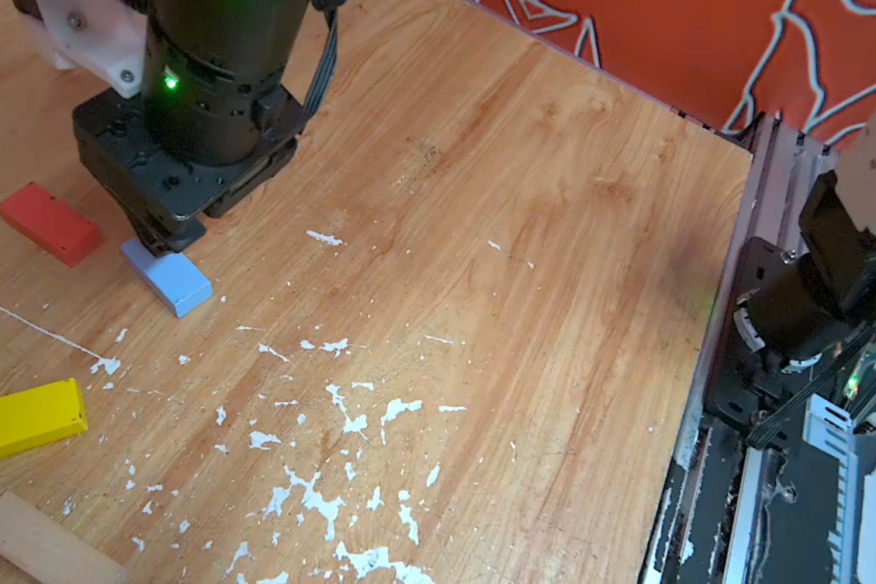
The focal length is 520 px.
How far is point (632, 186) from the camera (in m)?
0.496
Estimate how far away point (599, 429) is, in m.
0.367
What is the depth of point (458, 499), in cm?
32.6
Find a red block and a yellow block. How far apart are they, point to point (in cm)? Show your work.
Red block: pixel (35, 210), depth ≈ 35.7 cm
Yellow block: pixel (35, 417), depth ≈ 29.3 cm
Difference in the image plane ≈ 13.3 cm
Depth difference = 35.7 − 29.3 = 6.4 cm
Straight-line distance = √(difference in the image plane² + depth difference²) = √(13.3² + 6.4²) = 14.8 cm
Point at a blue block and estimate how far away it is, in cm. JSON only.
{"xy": [170, 272], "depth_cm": 34.9}
